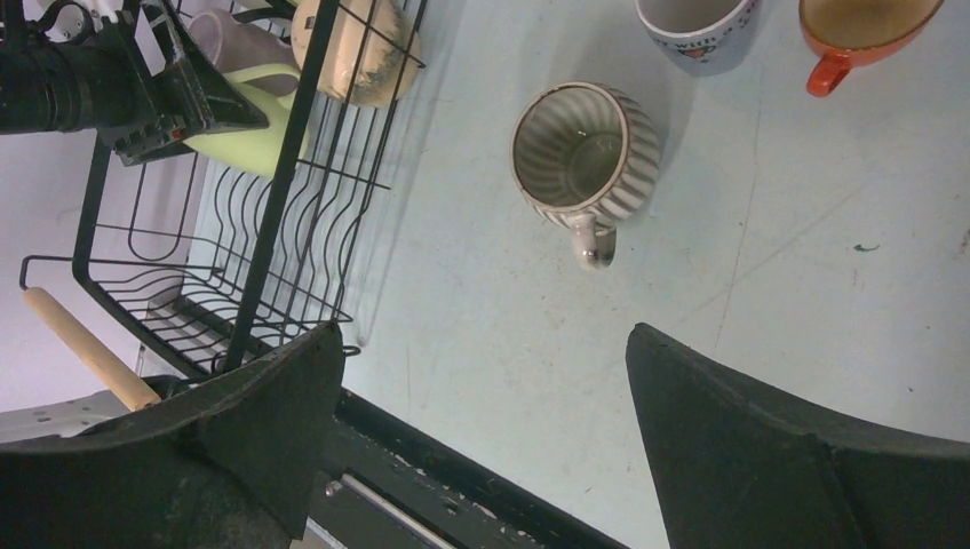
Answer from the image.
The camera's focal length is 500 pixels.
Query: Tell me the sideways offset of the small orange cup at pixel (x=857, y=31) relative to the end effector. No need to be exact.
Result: Right: 0.20 metres.
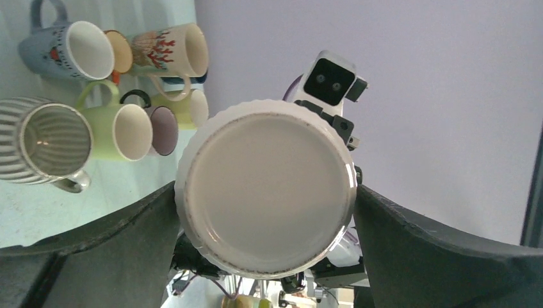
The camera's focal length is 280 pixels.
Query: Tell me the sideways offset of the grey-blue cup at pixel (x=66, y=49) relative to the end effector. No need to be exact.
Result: Left: 0.23 metres.
